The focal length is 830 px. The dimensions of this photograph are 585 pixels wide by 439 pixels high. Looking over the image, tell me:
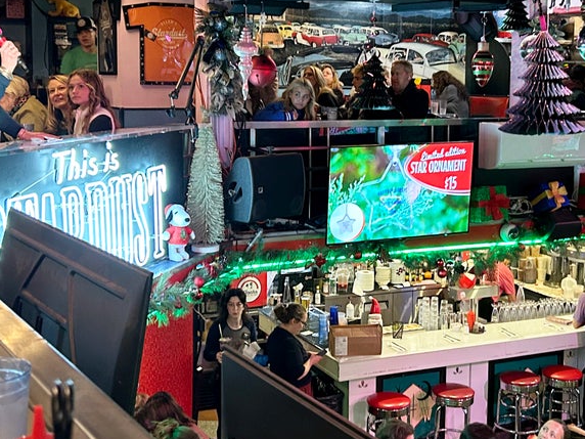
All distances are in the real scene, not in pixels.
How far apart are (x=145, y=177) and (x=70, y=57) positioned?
484 centimetres

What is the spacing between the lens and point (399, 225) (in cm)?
752

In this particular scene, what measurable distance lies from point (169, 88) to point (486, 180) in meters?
3.53

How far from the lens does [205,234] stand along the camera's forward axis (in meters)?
6.34

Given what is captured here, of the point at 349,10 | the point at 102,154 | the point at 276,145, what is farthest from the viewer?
the point at 349,10

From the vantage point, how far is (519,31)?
7.60 metres

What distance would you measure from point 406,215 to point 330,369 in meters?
1.56

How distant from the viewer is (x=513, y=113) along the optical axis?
7261mm

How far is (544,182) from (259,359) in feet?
11.8

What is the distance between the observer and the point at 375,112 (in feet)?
24.5

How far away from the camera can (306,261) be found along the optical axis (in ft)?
23.5

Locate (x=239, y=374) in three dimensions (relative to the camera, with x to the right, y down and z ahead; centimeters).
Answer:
(-6, 18, 102)

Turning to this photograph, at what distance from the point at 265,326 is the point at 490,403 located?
248cm

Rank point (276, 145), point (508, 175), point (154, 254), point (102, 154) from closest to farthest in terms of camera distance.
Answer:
point (102, 154) → point (154, 254) → point (276, 145) → point (508, 175)

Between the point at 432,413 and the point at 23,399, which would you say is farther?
the point at 432,413

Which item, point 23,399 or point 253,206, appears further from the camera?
point 253,206

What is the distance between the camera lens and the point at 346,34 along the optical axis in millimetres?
10359

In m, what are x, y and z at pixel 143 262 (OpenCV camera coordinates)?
(-0.99, 0.28, 5.64)

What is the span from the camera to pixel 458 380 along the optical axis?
828 centimetres

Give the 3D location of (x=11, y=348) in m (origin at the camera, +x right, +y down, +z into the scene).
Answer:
(-0.38, 0.17, 1.16)

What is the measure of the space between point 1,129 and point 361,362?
4089mm

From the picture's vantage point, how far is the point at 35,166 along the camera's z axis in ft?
12.4

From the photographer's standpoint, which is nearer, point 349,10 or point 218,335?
point 218,335
